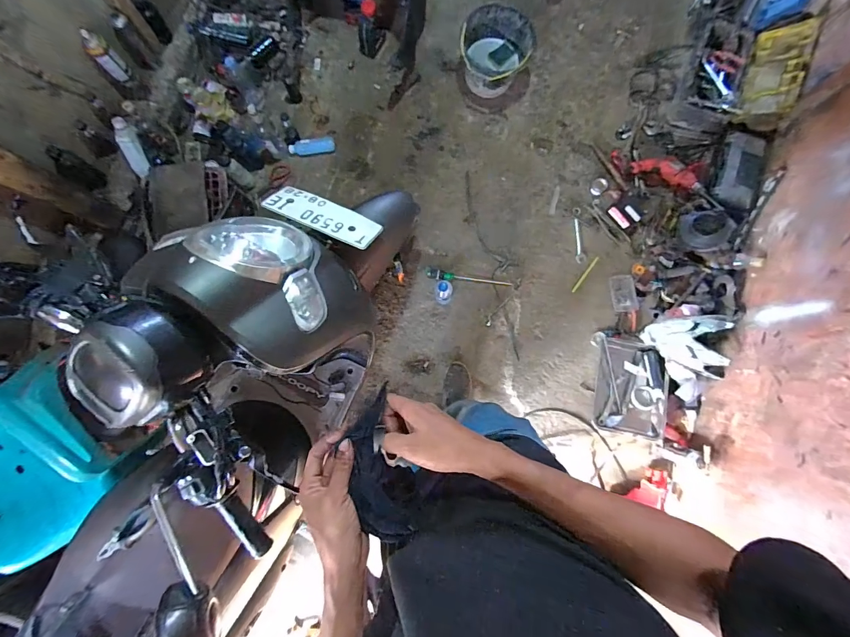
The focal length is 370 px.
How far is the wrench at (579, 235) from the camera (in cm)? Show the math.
Edges: (576, 207), (580, 262)
Actual size across the view: about 22.7 cm
Size in pixels = sqrt((580 - 576)^2 + (262 - 207)^2) = 55 px
Depth = focal length * actual size / size in pixels = 370 * 22.7 / 55 = 152.7 cm
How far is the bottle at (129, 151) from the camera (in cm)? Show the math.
Edges: (118, 116), (143, 179)
Actual size across the view: about 24.7 cm
Size in pixels = sqrt((143 - 118)^2 + (179 - 116)^2) = 68 px
Depth = focal length * actual size / size in pixels = 370 * 24.7 / 68 = 134.4 cm
